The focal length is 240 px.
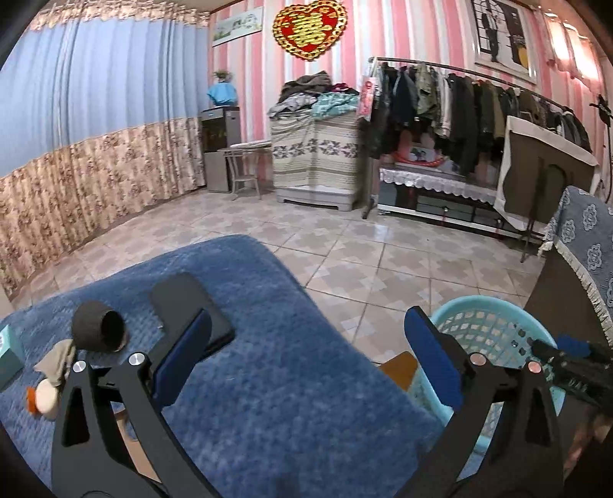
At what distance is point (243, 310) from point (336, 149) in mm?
1739

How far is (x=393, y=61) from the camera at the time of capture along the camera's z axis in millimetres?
1422

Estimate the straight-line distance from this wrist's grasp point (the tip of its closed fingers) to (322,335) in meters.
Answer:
0.151

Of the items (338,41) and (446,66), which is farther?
(338,41)

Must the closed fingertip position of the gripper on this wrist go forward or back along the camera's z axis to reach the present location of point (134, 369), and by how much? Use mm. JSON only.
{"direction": "back", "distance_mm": 78}

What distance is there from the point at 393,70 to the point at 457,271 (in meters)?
1.489

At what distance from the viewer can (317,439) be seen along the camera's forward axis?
0.495ft

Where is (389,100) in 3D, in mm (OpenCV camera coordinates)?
(596, -1027, 1390)

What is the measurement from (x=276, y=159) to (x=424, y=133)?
4.457 feet

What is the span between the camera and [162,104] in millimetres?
1907

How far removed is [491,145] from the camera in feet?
4.187

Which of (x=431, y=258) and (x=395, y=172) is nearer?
(x=431, y=258)

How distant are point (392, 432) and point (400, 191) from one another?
1905 millimetres

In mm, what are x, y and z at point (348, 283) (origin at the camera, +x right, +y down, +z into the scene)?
(204, 194, 1136)

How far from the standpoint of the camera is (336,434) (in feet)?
0.509

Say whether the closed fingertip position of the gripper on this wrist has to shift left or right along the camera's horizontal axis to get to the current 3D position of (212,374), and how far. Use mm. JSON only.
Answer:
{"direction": "left", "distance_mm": 98}

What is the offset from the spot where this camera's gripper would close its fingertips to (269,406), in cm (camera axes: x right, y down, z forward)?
(-3.5, 11.7, 5.1)

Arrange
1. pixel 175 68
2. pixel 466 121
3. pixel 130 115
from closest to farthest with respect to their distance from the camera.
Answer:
pixel 466 121, pixel 130 115, pixel 175 68

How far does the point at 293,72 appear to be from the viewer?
6.579 ft

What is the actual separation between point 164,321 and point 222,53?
3.256 m

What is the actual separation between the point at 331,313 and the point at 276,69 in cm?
247.1

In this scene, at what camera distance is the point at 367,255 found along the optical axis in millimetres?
1373

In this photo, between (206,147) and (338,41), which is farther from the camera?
(206,147)

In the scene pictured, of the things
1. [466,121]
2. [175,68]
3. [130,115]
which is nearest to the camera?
[466,121]

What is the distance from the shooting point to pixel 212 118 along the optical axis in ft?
7.459

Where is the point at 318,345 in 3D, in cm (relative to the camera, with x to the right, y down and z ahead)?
(1.4, 11.3, 24.8)

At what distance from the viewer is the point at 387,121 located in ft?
4.805
